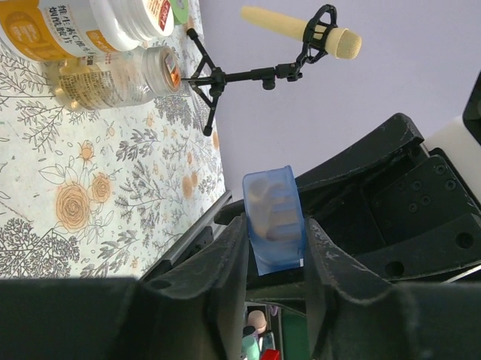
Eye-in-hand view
Query: How far forward of the tool tip is the orange label at (19, 16), along the tool axis in cm? A rough figure will do. Use a full sentence.
Result: Along the tool axis, the orange label at (19, 16) sits beyond the tool tip by 14 cm.
Query: Give me the side offset to the orange label at (19, 16), measured from the fingertips. (Unit: cm) A rough figure will do. Use a full sentence.
Result: To line the gripper up with the orange label at (19, 16), it needs to move 17 cm to the left.
